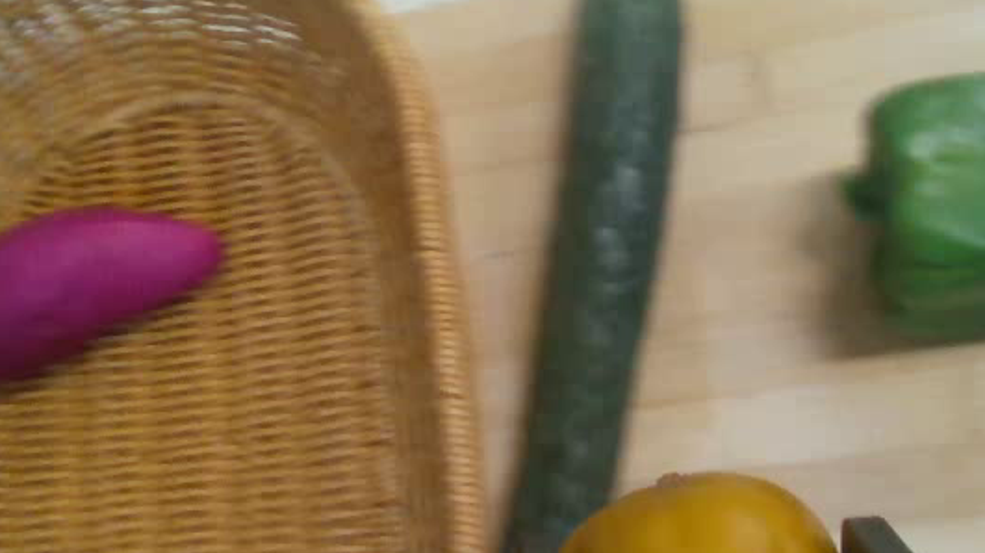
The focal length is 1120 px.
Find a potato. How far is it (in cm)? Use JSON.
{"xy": [63, 277], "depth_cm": 39.0}
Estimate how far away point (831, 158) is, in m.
0.38
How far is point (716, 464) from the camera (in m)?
0.37
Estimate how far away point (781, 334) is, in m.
0.37
